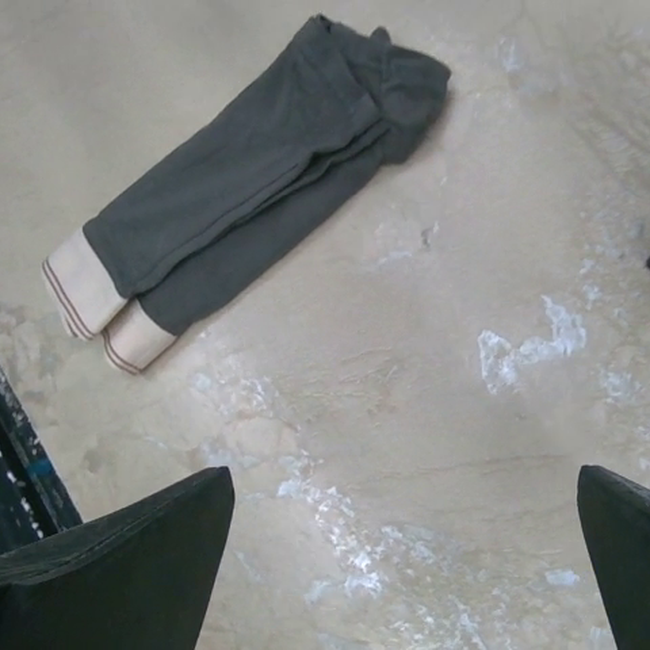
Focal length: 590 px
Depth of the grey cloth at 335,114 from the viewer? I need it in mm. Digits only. 332
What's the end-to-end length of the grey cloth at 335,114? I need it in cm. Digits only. 20
